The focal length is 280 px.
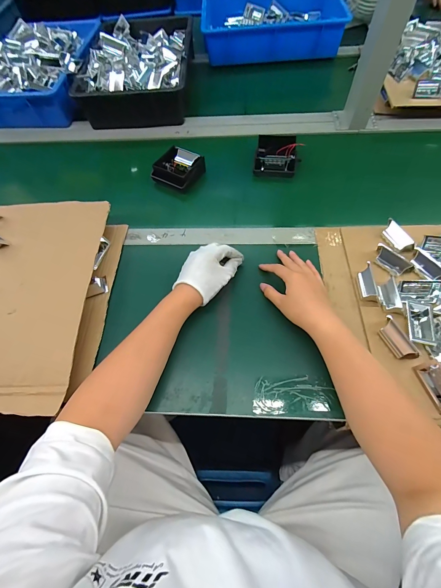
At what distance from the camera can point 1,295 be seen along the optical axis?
1.483 feet

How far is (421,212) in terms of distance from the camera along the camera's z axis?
0.83 meters

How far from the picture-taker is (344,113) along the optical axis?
687 mm

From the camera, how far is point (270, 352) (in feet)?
1.38

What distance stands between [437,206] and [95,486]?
103.6 cm

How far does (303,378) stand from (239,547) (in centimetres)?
20.7

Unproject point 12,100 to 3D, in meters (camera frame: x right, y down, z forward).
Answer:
(-0.500, -0.465, 0.672)

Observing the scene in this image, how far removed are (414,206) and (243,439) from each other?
0.87 meters

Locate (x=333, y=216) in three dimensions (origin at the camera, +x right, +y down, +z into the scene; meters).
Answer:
(0.367, -0.251, 0.912)

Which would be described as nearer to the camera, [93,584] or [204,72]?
[93,584]

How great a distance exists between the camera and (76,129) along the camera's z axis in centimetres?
77.1

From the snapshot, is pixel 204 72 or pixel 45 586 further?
pixel 204 72

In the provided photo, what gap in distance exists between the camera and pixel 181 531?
286 mm

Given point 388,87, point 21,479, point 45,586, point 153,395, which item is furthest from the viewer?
point 388,87

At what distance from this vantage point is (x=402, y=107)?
2.178ft

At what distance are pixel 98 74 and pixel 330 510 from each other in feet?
3.40

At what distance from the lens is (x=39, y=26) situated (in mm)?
766

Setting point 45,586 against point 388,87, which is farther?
point 388,87

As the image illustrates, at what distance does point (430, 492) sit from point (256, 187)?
2.866 ft

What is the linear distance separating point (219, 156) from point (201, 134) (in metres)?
0.15

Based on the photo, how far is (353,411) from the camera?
35.1cm

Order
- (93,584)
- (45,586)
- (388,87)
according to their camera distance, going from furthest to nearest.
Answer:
(388,87), (93,584), (45,586)

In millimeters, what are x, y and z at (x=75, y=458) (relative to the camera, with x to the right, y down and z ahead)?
(-151, 171, 292)
